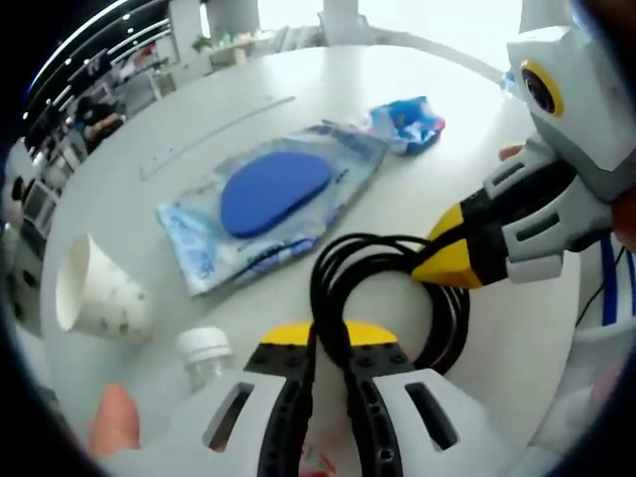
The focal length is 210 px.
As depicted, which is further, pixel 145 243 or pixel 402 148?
pixel 402 148

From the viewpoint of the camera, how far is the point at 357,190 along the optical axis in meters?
0.180

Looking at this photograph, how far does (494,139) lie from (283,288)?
1.436 feet

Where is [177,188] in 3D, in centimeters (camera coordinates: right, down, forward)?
(-17.6, -5.4, 20.0)

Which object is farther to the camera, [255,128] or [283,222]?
[255,128]

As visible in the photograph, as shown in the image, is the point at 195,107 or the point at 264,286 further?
the point at 195,107

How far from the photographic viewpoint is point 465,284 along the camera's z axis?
96 mm

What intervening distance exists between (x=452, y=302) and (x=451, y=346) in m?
0.032

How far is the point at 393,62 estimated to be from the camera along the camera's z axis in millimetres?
577

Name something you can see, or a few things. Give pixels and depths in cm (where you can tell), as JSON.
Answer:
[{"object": "paper cup", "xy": [93, 297]}, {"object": "round white table", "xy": [427, 59]}, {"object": "coiled black cable", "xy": [371, 246]}, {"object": "blue snack packet", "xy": [407, 120], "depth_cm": 23.8}, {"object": "white-capped bottle", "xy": [204, 348], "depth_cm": 8.3}]

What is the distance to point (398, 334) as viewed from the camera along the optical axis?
0.403 ft

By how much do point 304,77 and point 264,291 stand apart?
19.36 inches

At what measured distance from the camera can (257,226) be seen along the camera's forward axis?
0.156m

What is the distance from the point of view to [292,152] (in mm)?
199

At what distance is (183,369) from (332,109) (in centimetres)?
36.2

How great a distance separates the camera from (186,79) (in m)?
1.660

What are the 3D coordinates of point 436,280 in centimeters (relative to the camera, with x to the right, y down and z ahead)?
(6.7, 2.8, 11.3)

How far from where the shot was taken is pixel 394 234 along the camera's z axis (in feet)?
0.541
